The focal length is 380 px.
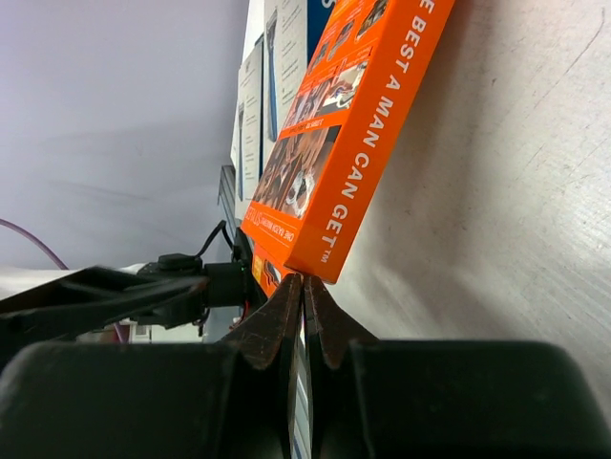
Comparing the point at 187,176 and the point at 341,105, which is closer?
the point at 341,105

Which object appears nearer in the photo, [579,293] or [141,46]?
[579,293]

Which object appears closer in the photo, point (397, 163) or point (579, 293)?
point (579, 293)

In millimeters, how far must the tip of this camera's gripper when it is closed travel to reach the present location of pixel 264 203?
64

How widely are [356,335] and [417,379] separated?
5.3 centimetres

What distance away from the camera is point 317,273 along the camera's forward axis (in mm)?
148

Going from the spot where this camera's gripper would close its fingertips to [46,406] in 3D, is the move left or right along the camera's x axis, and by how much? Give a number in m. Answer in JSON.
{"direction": "left", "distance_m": 0.018}

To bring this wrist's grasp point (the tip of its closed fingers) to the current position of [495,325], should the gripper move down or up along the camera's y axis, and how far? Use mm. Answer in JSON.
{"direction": "down", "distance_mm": 23}

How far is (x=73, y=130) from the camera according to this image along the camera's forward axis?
62.2 centimetres

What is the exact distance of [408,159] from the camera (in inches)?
8.42

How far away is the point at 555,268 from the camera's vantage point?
0.135 metres

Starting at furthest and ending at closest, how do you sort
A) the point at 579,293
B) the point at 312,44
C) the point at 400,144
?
the point at 312,44
the point at 400,144
the point at 579,293

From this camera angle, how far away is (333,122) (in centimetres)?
15.3

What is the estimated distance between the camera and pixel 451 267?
0.183 metres

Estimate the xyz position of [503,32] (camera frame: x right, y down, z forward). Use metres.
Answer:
(0.083, -0.081, 0.155)

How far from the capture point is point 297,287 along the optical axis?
0.125 metres

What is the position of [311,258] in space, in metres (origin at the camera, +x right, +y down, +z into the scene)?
(0.003, 0.012, 0.147)

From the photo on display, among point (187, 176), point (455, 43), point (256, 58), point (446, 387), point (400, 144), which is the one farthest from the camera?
point (187, 176)

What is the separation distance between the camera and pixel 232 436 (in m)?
0.046

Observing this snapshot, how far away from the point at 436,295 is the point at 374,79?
11.1cm

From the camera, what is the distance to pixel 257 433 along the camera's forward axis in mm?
61

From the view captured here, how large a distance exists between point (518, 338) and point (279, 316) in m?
0.108

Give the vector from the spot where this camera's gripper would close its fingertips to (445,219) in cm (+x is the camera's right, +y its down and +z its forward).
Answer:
(7.3, -2.3, 3.7)

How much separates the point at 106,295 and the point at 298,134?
13.0 centimetres

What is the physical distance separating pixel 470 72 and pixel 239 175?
0.329 m

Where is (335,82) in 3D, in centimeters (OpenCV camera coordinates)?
(1.4, -6.5, 16.9)

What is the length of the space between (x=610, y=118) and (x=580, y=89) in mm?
15
